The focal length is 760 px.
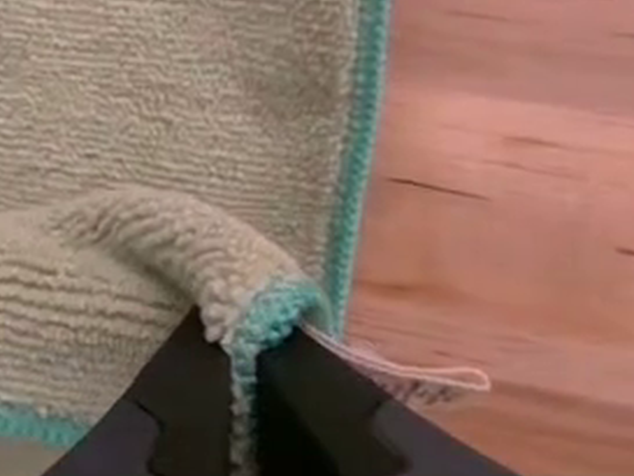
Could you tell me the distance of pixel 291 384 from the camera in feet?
0.263

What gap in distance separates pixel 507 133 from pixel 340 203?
0.037 meters

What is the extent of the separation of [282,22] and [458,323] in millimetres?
75

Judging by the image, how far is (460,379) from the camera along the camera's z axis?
173 millimetres

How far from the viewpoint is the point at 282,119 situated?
163 millimetres

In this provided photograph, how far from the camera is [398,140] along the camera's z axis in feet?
0.547

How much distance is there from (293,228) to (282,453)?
3.55 inches

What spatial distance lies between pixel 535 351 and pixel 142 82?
10.3cm

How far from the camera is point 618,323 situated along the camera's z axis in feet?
0.565

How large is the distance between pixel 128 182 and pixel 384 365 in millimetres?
68

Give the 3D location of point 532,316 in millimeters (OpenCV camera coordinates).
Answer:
(44, 16, 172)

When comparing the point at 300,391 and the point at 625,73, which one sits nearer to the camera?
the point at 300,391

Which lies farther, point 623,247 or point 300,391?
point 623,247

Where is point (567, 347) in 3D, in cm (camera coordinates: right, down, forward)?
(5.1, 2.3, 17.3)

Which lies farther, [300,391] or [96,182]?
[96,182]

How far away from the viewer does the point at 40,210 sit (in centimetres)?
15.8

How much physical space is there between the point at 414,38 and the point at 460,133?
0.022 meters

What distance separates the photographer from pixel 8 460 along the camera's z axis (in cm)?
17.2

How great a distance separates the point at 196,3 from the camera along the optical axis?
0.160 metres

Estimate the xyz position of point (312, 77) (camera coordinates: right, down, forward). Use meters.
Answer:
(-0.001, -0.034, 0.162)

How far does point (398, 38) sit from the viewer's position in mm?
164
